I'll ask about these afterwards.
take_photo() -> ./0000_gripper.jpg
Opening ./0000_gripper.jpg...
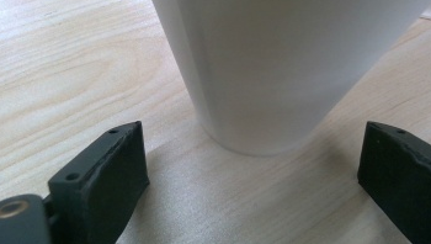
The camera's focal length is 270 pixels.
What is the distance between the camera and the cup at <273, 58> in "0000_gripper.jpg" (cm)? 4.8 centimetres.
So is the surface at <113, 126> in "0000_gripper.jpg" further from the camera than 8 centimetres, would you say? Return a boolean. True
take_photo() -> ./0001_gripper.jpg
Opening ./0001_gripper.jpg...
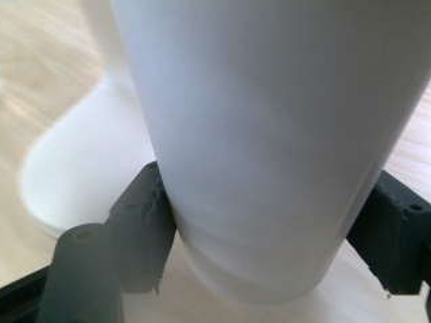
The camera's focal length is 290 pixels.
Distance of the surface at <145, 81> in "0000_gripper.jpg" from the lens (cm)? 12.9 centimetres.
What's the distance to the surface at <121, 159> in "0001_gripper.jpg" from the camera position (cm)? 17.8 centimetres.
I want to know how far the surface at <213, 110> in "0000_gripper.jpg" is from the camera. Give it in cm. 7.5 centimetres.
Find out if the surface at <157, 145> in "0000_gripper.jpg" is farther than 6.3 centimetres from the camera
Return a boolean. True
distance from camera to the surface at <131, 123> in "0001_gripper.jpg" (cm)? 19.7 centimetres.
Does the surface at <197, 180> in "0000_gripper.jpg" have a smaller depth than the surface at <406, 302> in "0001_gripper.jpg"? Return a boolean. True
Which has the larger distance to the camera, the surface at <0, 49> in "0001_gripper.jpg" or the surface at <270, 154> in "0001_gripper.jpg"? The surface at <0, 49> in "0001_gripper.jpg".
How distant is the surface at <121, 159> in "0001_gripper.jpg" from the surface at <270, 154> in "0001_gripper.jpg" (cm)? 14.4 centimetres.
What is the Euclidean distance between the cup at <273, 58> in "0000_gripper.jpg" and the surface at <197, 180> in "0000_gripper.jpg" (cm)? 6.8 centimetres.
